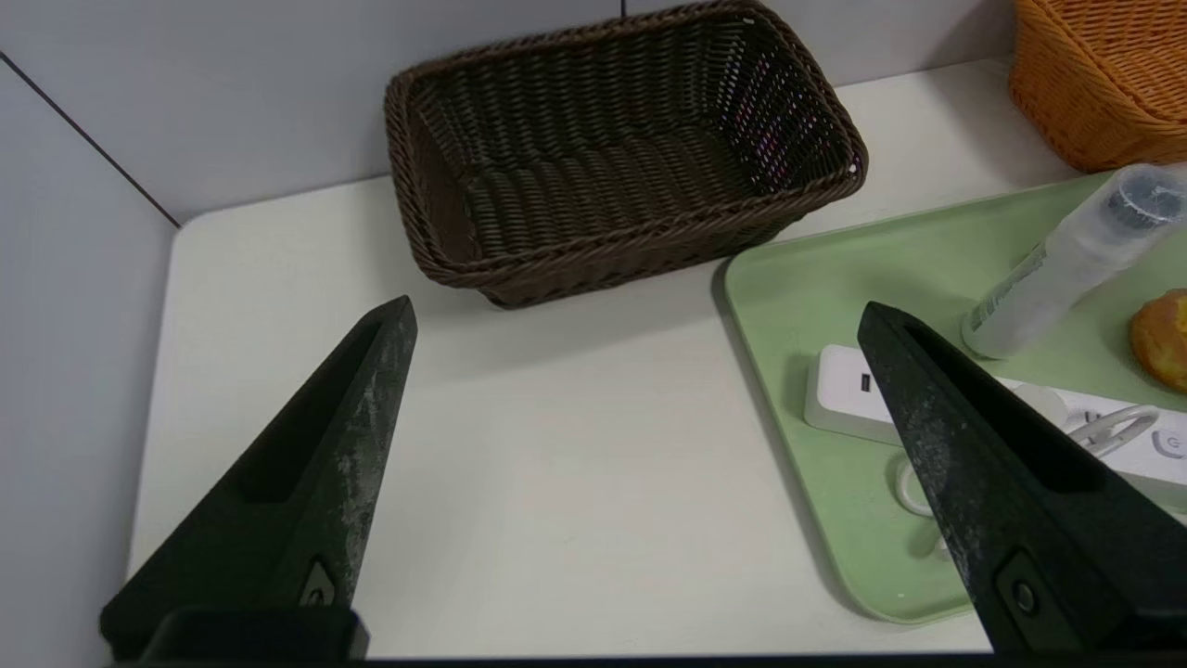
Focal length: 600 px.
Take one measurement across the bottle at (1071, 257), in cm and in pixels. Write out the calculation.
Actual size ≈ 4.0 cm
Edge pixels: (1052, 231), (1094, 286)
Apparent size = sqrt((1094 - 1052)^2 + (286 - 231)^2) = 69 px
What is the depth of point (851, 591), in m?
0.34
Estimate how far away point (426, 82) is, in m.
0.44
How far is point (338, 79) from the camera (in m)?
0.45
